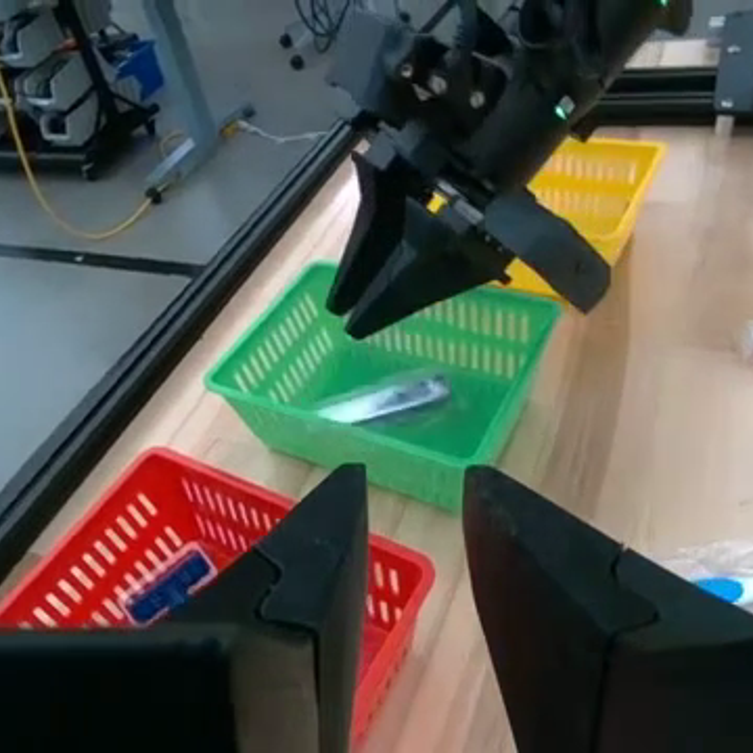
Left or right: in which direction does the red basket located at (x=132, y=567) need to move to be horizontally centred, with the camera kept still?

right

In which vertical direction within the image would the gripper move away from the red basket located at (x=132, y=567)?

up

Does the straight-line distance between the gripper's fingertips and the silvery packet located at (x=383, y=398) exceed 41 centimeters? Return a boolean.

false

